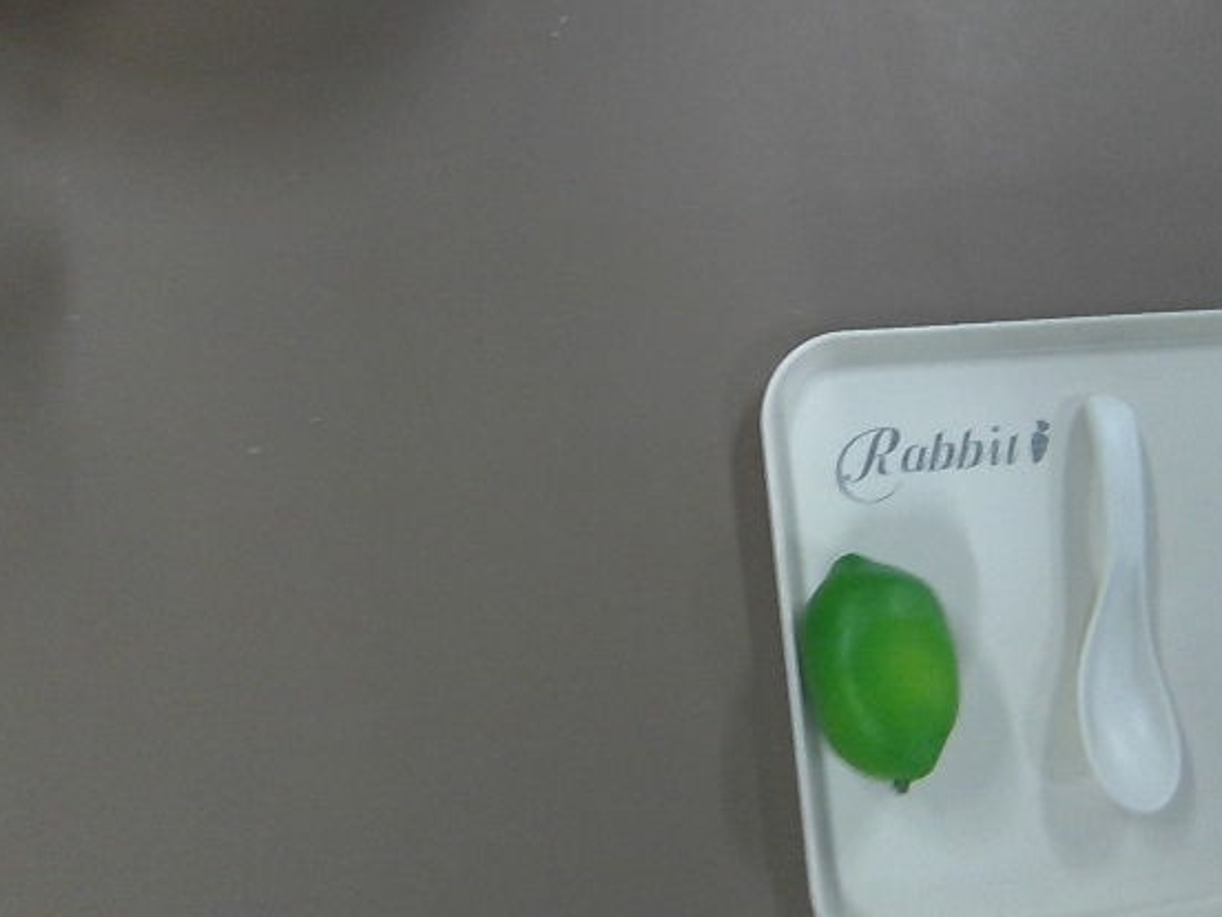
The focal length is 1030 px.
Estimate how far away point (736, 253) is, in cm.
39.8
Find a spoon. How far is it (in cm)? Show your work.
Pixel: (1123, 696)
Edges: (1087, 400), (1140, 810)
Size in pixels = √((1140 − 1087)² + (810 − 400)²) = 413 px
Physical size ≈ 14.7 cm
Depth = focal length × physical size ÷ size in pixels = 1030 × 14.7 ÷ 413 = 36.7 cm
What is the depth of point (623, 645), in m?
0.355
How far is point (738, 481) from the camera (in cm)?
37.5
